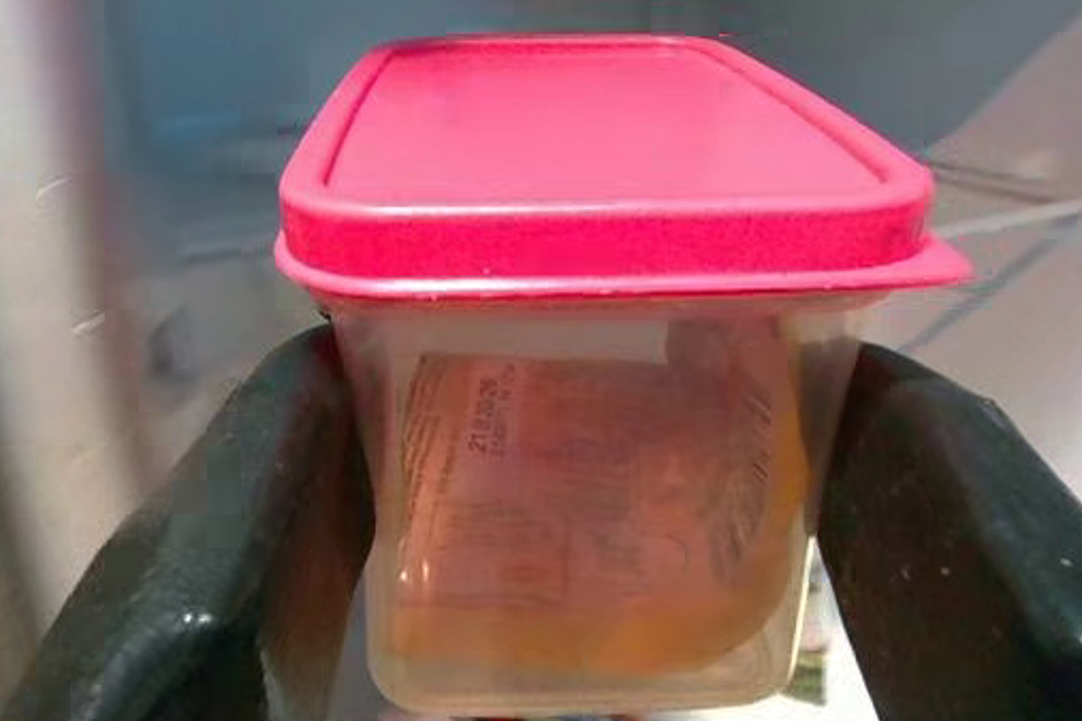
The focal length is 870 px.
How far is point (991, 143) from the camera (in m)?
0.378
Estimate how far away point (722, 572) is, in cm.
10.2
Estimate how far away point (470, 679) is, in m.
0.110
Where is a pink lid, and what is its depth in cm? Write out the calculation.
Location: (468, 167)
Opposite edges: (288, 170), (913, 162)
Apparent size = √((913 - 288)² + (170 - 162)²) = 625 px
Real size ≈ 6.0 cm
Depth = focal length × real size / apparent size = 870 × 6.0 / 625 = 8.4 cm
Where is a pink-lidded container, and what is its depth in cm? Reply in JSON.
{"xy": [596, 259], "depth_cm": 7.2}
